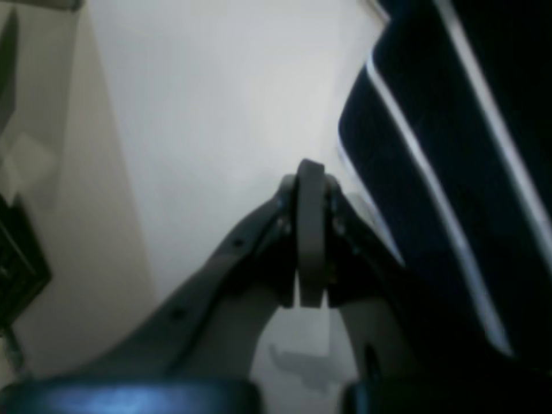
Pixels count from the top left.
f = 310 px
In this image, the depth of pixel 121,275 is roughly 31.1 cm.
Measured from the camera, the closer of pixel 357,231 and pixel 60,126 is pixel 357,231.
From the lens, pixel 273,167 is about 16.1 cm away.
